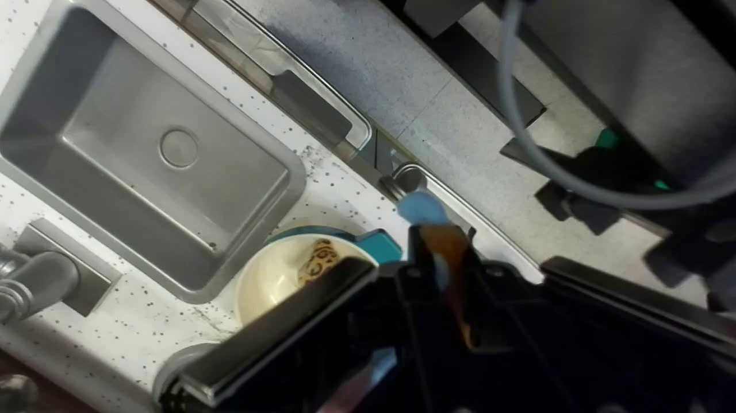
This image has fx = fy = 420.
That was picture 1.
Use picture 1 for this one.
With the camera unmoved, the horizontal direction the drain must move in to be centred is right.
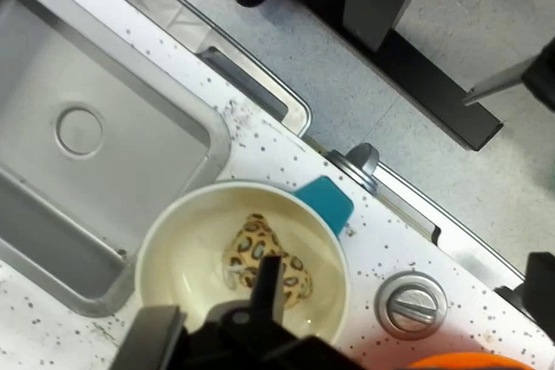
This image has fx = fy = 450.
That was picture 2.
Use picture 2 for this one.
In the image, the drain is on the left.
